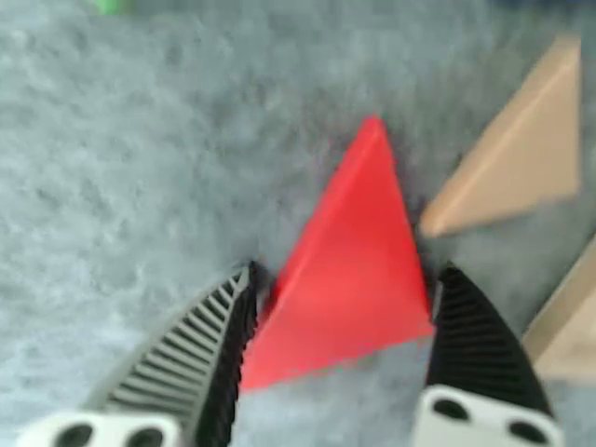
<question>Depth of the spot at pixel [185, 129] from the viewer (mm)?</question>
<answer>Roughly 92 mm from the viewpoint.</answer>
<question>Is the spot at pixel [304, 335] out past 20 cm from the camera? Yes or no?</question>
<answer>no</answer>
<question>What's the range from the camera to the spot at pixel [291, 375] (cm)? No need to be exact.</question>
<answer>Estimated at 13 cm.</answer>
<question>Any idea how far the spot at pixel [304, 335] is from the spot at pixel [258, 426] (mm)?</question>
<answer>Looks like 69 mm.</answer>
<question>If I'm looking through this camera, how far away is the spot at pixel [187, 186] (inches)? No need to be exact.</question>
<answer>I'd estimate 4 in.</answer>
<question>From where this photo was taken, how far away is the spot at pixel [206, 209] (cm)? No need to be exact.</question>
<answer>It's roughly 11 cm from the lens.</answer>
